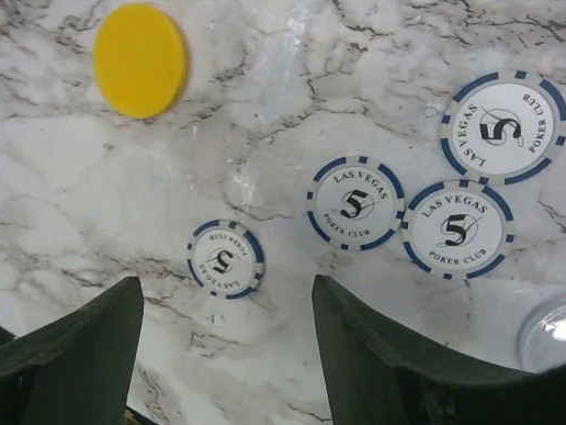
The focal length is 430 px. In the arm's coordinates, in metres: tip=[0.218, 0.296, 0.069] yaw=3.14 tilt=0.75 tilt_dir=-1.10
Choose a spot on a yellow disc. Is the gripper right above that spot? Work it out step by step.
Yellow disc: pixel (139, 56)
Where the gripper would land: (278, 246)
Gap right in the image ≈ -0.065 m
Gap up in the image ≈ 0.087 m
Image right, in the arm's axes = (cos(yaw), sin(yaw)) = (cos(3.14), sin(3.14)) = (-1.000, 0.002)
Image up, in the arm's axes = (-sin(yaw), cos(yaw)) = (-0.002, -1.000)
Move = gap right × image right + gap up × image up = -0.065 × (-1.000, 0.002) + 0.087 × (-0.002, -1.000) = (0.065, -0.087) m
Goal = tip + move = (0.218, 0.296) + (0.065, -0.087) = (0.283, 0.209) m
Distance to move = √(0.065² + (-0.087)²) = 0.109 m
Lined up (within 0.02 m)? 0.109 ≥ 0.02, so no
